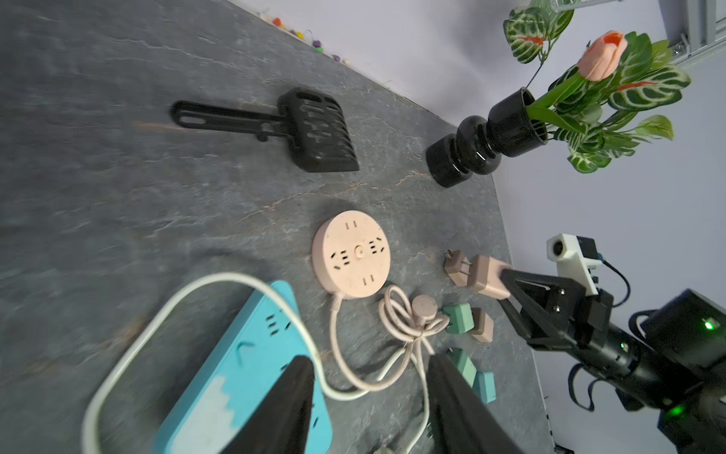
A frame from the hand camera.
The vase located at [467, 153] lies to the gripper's right.
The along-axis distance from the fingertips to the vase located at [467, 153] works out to 15 in.
